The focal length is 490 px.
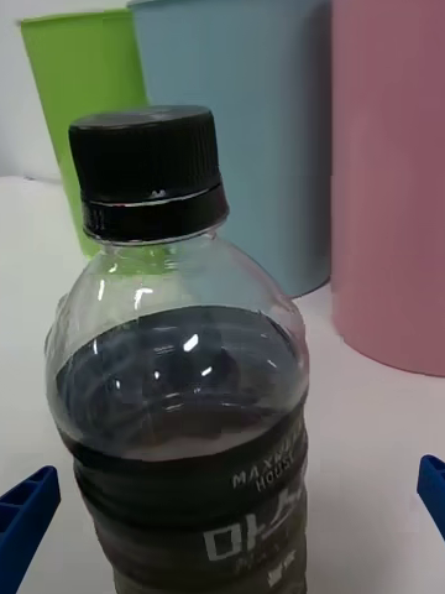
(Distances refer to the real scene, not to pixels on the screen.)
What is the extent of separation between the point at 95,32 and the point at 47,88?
0.071 meters

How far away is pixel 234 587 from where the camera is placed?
12.7cm

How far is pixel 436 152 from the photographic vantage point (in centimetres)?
24.5

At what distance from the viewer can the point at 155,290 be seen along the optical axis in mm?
103

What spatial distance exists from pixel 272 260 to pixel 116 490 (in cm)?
29.5

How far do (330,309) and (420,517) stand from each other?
0.200 meters

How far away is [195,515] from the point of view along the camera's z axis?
0.357 ft

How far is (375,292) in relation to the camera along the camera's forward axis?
30.3 centimetres

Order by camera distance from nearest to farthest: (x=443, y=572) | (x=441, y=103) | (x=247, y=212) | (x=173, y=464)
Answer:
(x=173, y=464) → (x=443, y=572) → (x=441, y=103) → (x=247, y=212)

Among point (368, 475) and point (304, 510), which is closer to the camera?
point (304, 510)

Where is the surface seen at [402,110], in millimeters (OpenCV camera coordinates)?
(90, -93, 247)

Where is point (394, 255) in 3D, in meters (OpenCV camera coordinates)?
(0.100, -0.024, 0.282)

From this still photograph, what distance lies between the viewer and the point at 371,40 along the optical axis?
24.7 cm

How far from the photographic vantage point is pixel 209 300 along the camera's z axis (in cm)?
10.7

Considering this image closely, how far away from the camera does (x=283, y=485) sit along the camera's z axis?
0.120 meters

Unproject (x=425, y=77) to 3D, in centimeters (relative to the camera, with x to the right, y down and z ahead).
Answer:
(9.6, -10.3, 23.3)

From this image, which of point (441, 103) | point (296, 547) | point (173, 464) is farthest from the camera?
point (441, 103)

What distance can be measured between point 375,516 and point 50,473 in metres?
0.152

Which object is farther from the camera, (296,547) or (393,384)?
(393,384)

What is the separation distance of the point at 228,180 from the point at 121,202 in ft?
0.889

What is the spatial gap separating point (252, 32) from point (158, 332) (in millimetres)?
271

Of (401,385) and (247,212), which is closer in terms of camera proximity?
(401,385)

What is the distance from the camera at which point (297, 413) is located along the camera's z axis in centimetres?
11.9
